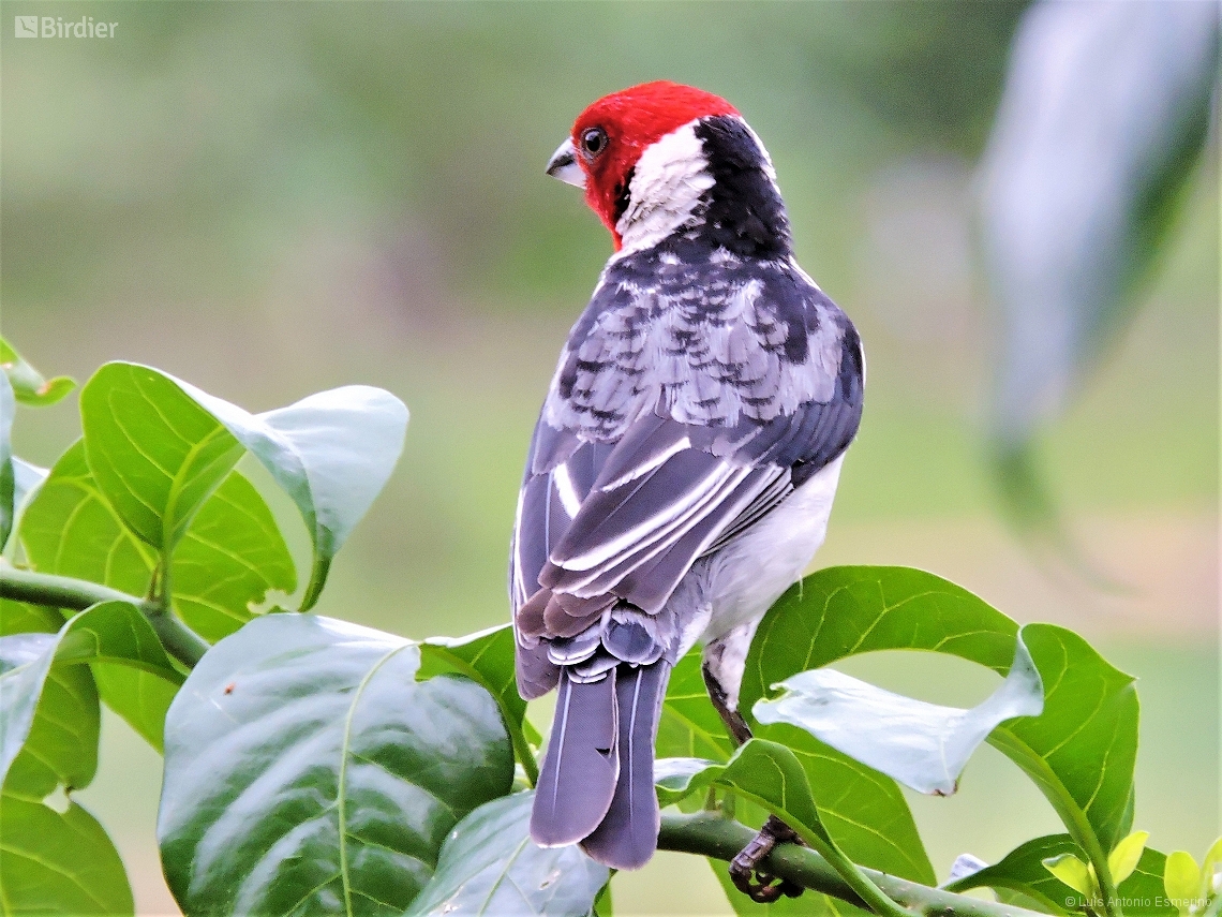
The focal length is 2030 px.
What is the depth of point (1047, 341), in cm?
24.9
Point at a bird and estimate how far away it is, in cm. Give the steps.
Position in the image: (669, 454)
Opposite edges: (608, 863), (724, 99)
Size in pixels = sqrt((724 - 608)**2 + (863 - 99)**2) = 773 px
Actual size ~ 16.4 cm
Depth = focal length * actual size / size in pixels = 2030 * 16.4 / 773 = 43.1 cm
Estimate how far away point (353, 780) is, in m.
0.311
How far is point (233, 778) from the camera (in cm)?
30.9
